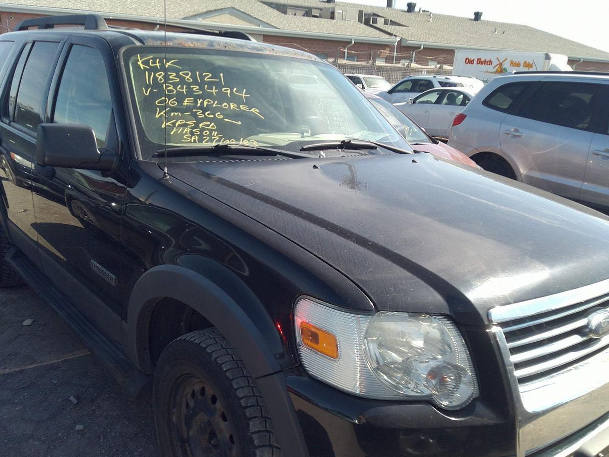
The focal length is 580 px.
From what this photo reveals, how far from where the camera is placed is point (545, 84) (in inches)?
283

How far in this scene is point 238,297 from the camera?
193cm

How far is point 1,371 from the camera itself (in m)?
3.52

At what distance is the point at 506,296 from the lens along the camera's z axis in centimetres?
177

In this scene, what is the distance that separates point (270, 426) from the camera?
1871 millimetres

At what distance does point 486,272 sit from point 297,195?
832 mm

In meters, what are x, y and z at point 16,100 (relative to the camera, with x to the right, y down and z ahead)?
(-1.99, -0.89, 3.98)

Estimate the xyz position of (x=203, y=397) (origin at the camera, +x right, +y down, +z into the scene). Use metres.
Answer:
(-0.39, 0.65, 2.19)

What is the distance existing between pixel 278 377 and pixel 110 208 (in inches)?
53.2

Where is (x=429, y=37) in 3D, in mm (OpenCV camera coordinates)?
(7223, -11043, 34574)

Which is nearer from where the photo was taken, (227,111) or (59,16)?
(227,111)

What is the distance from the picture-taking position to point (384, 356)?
1705mm

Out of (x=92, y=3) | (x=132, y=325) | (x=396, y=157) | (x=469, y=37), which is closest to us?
(x=132, y=325)

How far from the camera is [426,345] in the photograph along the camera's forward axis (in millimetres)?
1715

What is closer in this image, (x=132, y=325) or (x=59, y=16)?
(x=132, y=325)

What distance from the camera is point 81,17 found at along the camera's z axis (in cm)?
366

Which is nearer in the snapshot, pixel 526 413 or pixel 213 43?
pixel 526 413

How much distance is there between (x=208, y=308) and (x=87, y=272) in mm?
1299

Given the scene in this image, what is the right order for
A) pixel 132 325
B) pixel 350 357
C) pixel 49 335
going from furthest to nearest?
pixel 49 335, pixel 132 325, pixel 350 357

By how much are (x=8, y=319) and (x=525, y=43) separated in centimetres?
4039

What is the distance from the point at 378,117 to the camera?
3693 millimetres

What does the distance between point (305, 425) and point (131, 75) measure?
1.93 meters

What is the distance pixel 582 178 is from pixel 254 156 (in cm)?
499
